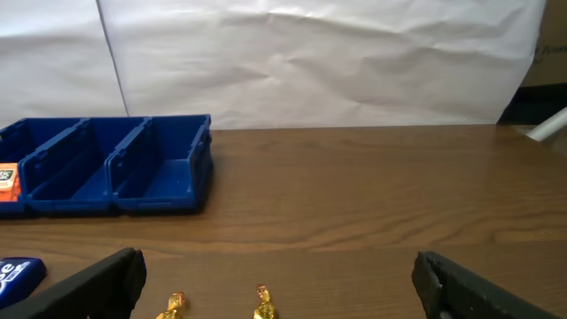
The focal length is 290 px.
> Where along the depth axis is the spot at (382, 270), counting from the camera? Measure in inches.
Somewhere near 11.8in.
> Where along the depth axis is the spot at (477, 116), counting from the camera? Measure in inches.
Somewhere near 24.7in.
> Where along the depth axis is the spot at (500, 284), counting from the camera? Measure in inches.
Somewhere near 11.2in.
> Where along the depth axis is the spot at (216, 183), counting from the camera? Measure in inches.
Somewhere near 17.3in.
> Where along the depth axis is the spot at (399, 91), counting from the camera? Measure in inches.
Somewhere near 23.2in.
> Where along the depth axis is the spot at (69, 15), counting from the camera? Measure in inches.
Somewhere near 19.6in.
